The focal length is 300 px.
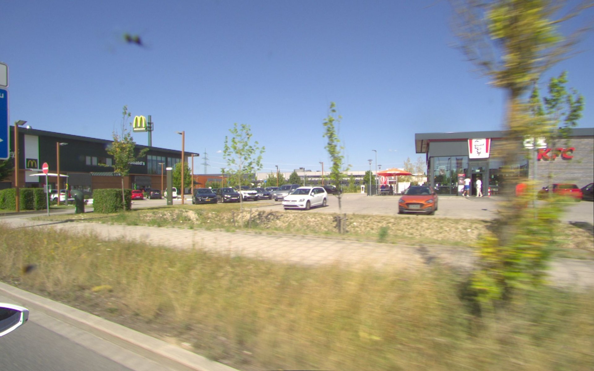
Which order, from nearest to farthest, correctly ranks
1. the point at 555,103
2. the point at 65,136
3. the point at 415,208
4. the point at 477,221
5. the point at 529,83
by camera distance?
the point at 529,83 → the point at 555,103 → the point at 477,221 → the point at 415,208 → the point at 65,136

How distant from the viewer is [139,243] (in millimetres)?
7556

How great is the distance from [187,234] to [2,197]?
76.3 ft

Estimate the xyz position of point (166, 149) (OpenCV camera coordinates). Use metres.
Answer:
(-27.00, -8.32, 62.72)

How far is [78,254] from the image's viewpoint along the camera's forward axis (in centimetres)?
647

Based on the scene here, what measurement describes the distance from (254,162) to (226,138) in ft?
5.90

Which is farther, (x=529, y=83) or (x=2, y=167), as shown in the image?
(x=2, y=167)

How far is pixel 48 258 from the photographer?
224 inches

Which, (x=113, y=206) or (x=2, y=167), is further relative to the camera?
(x=2, y=167)

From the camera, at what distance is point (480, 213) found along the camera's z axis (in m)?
16.6

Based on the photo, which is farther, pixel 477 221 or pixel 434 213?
pixel 434 213

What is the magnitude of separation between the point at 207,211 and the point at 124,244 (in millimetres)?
13169

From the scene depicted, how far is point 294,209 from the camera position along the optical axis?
20987 millimetres

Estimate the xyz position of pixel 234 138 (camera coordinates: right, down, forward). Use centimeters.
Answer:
(-316, -255, 1533)

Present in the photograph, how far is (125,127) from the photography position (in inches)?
739

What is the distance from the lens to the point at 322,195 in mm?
21756

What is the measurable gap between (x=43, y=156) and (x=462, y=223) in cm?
5362

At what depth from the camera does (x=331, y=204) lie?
960 inches

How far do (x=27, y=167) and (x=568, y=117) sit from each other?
5600 cm

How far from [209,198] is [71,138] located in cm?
3428

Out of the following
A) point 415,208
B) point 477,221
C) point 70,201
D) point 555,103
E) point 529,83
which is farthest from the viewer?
point 70,201

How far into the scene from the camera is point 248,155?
15.0 metres

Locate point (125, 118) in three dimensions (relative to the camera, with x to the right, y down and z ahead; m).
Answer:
(-10.50, -4.28, 18.54)
